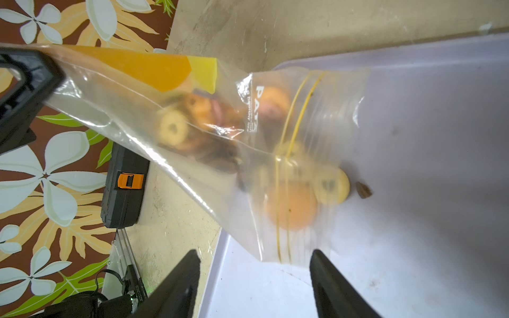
Prompt: Determine how far the end effector tips are from the lilac rectangular tray @ x=413, y=110.
Response: around 5.6 inches

